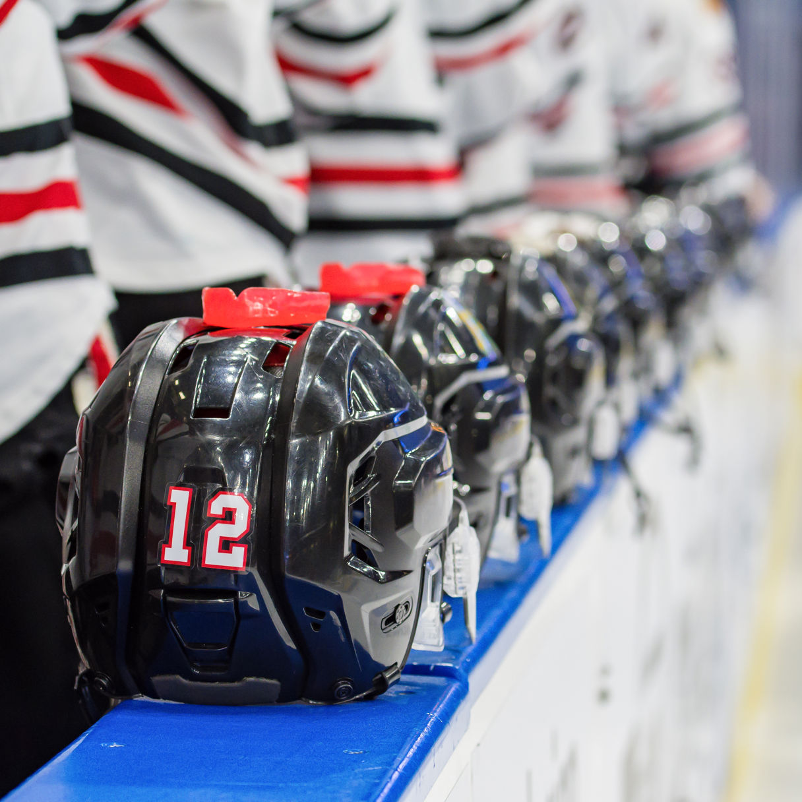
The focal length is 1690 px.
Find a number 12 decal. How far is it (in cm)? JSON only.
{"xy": [214, 533], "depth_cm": 95.4}
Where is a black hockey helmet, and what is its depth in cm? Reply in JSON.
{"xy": [252, 509], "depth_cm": 95.8}
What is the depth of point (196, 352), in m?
1.004
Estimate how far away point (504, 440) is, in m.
1.178
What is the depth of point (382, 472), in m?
0.986
